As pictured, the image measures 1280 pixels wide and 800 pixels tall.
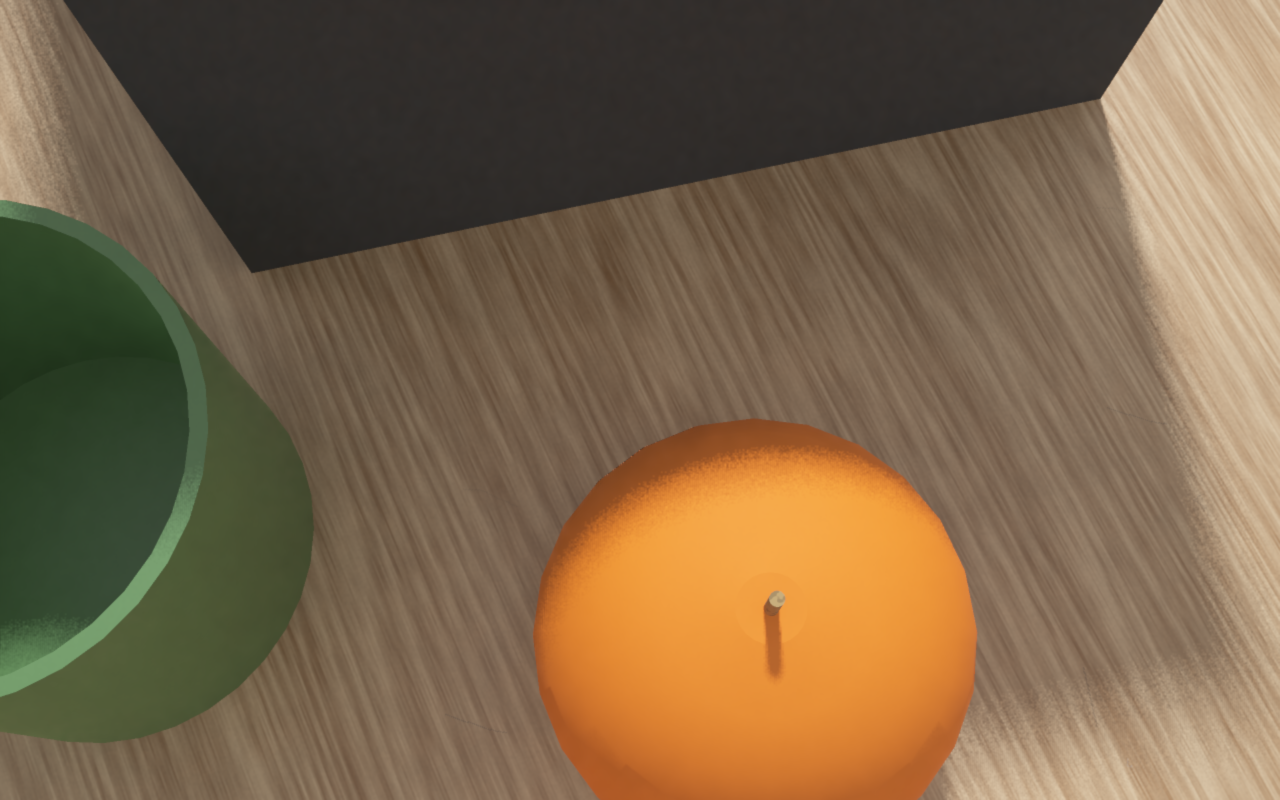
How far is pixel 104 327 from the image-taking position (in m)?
0.300

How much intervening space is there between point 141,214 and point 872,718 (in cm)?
20.3

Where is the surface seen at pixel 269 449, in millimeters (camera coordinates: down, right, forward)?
(9, -71, 279)

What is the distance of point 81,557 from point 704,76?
6.42 inches

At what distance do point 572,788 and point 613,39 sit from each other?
0.148 meters

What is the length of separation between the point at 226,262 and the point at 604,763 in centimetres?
15.2

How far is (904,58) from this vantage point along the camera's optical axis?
11.81 inches

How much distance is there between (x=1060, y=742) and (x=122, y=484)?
8.02 inches

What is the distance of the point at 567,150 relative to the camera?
0.306 m

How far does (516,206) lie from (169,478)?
0.095 m

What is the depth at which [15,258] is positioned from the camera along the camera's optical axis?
0.264m

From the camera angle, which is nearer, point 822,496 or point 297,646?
point 822,496

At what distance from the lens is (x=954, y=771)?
0.299 meters

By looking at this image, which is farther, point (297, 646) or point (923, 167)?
point (923, 167)

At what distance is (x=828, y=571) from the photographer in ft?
0.777

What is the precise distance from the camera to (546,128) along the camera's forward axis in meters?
0.294

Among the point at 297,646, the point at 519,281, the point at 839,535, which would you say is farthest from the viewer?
the point at 519,281

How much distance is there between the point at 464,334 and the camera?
0.325m

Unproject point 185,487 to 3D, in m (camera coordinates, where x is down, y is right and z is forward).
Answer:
(0.014, -0.072, 0.232)

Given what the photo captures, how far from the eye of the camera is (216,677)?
28.6 centimetres

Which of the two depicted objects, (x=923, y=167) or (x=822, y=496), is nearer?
(x=822, y=496)

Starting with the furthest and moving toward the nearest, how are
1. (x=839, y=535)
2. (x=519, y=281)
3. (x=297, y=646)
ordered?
(x=519, y=281) > (x=297, y=646) > (x=839, y=535)

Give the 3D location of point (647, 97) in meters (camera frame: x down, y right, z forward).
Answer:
(-0.060, 0.001, 0.291)
